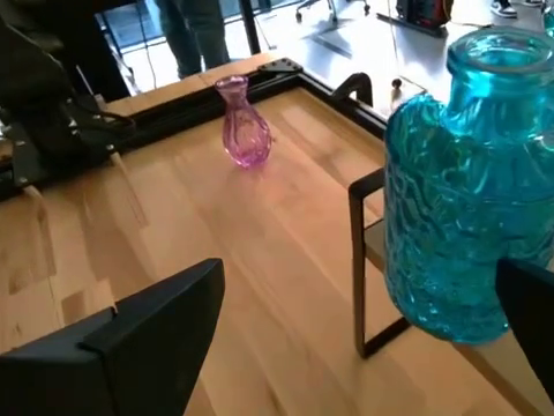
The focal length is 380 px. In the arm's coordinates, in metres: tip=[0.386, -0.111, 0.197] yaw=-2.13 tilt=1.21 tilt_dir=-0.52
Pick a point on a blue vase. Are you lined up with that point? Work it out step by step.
Blue vase: at (491, 165)
Going straight down, the gripper lands: below the image
Gap right in the image ≈ 0.034 m
Gap up in the image ≈ 0.013 m
Image right, in the arm's axes = (cos(yaw), sin(yaw)) = (cos(-2.13), sin(-2.13)) = (-0.531, -0.848)
Image up, in the arm's axes = (-sin(yaw), cos(yaw)) = (0.848, -0.531)
Move = gap right · image right + gap up · image up = 0.034 · (-0.531, -0.848) + 0.013 · (0.848, -0.531) = (-0.007, -0.036) m
Goal = tip + move = (0.386, -0.111) + (-0.007, -0.036) = (0.379, -0.147) m
Distance to move = √((-0.007)² + (-0.036)²) = 0.037 m
Lined up (within 0.02 m)? 0.037 ≥ 0.02, so no
